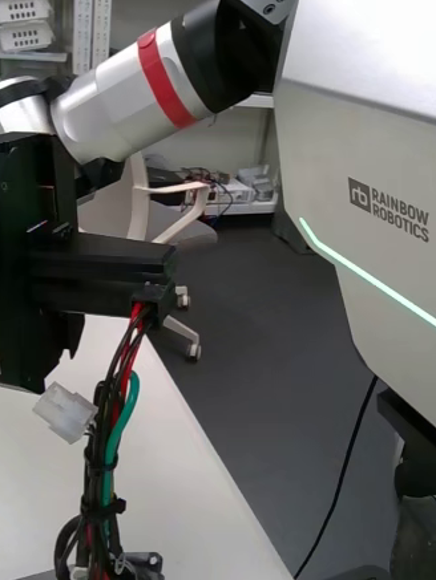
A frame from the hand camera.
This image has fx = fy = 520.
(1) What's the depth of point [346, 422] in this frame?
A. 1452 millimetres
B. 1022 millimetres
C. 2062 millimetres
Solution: C
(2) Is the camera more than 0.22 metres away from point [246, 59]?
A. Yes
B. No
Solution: A
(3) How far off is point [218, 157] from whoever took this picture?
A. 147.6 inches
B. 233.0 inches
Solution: A
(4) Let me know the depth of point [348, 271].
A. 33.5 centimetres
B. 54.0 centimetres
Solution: A
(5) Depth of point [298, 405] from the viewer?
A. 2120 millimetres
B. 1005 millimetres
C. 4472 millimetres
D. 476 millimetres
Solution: A
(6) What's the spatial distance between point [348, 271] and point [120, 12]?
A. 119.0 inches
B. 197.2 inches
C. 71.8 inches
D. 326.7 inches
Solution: A
